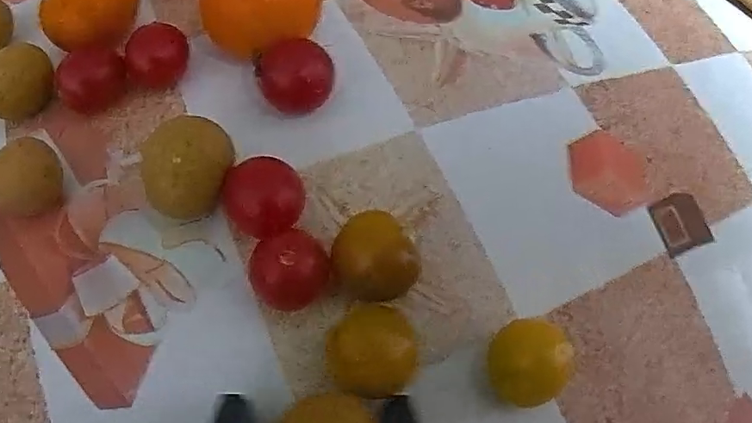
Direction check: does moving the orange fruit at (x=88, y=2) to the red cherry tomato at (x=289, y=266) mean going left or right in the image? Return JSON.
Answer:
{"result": "right"}
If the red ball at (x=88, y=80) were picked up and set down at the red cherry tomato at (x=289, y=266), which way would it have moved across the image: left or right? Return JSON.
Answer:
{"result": "right"}
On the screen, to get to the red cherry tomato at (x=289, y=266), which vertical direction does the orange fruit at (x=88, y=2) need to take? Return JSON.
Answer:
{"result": "down"}
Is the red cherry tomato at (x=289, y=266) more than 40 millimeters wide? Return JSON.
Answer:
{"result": false}
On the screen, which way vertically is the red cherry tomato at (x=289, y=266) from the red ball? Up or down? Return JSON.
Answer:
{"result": "down"}
